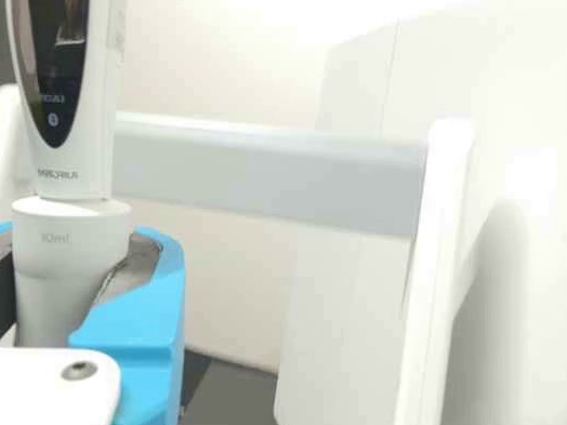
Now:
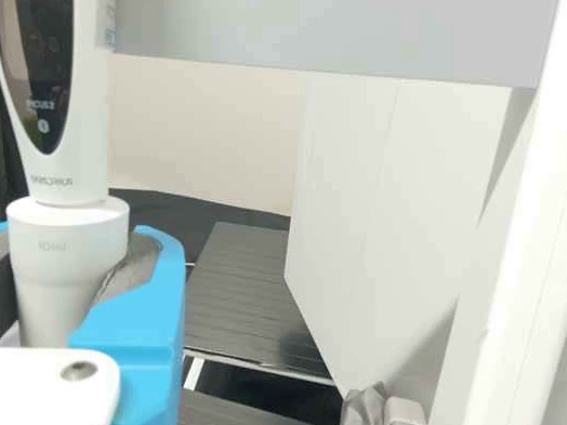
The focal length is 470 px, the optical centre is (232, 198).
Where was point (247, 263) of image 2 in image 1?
[238, 404]
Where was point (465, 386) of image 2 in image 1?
[393, 422]
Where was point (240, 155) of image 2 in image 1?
[235, 307]
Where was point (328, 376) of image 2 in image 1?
out of view
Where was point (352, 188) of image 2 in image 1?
[331, 323]
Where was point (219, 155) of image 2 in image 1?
[215, 306]
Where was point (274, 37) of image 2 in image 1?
[282, 205]
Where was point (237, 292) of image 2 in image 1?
out of view
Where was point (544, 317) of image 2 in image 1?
[431, 369]
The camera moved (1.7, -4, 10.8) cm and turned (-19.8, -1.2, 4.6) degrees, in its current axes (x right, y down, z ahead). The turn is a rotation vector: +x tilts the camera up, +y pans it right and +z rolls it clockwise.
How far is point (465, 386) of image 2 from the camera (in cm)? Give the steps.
In image 1: (393, 422)
Lens distortion: small
With the camera's turn undone = (393, 422) rotated by (19.8, 1.2, -4.6) degrees = (399, 233)
Disparity in y = 233 - 386 = -153 px
Pixels from centre = 233 - 198 = 35 px
Depth = (focal length × move down - pixels from centre × move ahead) / disparity = (470 × (-4) - 35 × 10.8) / (-153) = (-1880 - 378) / (-153) = -2258 / (-153) = 14.8 cm
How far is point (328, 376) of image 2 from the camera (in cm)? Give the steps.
In image 1: out of view, so can't triangulate
Depth ≈ 46.1 cm
